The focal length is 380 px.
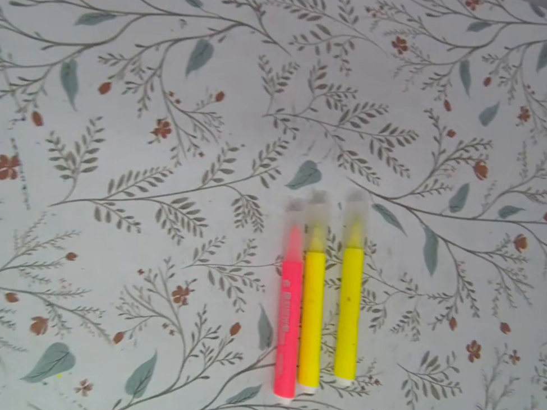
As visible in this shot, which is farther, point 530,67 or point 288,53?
point 530,67

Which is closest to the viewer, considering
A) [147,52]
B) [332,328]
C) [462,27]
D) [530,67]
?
[147,52]

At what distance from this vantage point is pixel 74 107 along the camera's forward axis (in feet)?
0.808

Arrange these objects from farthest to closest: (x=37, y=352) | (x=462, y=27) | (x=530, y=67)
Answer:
(x=530, y=67), (x=462, y=27), (x=37, y=352)

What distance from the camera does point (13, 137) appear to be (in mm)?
227

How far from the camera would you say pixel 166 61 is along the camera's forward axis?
278 millimetres

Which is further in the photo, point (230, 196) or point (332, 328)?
point (332, 328)

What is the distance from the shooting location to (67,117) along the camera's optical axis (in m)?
0.243

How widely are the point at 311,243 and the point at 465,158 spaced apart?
0.170 metres

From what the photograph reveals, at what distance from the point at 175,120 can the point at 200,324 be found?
14.1 centimetres

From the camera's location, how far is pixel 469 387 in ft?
1.148

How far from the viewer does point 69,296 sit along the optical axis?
0.228 m

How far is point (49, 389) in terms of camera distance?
21.6 cm

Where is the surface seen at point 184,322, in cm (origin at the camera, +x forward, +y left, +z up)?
(25.8, 6.5, -8.0)

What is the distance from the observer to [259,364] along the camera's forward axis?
0.277m

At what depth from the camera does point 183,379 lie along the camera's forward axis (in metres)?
0.252

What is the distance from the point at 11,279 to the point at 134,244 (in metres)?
0.083

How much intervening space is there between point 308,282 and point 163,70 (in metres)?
0.182

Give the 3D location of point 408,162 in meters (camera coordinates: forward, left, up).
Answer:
(0.354, -0.110, 0.031)

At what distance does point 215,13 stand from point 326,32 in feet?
0.312

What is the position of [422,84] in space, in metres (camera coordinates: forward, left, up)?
(0.370, -0.124, 0.096)

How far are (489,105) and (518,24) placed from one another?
86 millimetres

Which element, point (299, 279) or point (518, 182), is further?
point (518, 182)
